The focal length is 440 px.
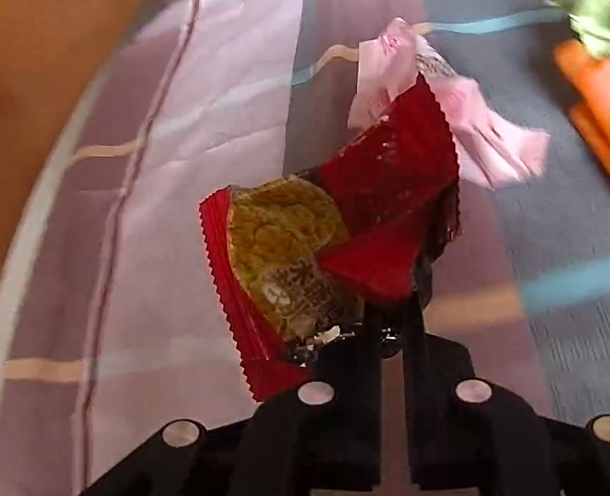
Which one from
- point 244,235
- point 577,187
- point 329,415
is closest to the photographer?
point 329,415

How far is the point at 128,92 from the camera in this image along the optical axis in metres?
0.426

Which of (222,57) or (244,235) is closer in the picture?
(244,235)

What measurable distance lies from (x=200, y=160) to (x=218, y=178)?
0.032m

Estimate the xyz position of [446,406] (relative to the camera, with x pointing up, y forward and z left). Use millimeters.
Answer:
(-29, 74, -24)

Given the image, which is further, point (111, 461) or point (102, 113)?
point (102, 113)

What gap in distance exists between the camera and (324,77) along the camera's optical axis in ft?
0.994

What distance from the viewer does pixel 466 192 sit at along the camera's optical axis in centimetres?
20.9

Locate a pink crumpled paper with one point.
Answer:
[459,116]

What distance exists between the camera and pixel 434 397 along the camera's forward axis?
77 millimetres

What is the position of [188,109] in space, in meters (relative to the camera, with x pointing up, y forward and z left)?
(0.116, 0.364, 0.105)

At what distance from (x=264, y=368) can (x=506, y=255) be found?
12.5 centimetres

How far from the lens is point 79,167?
380 millimetres

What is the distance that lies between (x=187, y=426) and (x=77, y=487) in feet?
0.769

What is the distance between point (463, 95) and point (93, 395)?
27.6cm

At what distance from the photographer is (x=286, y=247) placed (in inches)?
4.42

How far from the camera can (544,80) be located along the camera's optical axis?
0.220 metres

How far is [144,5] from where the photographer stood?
54.9 centimetres
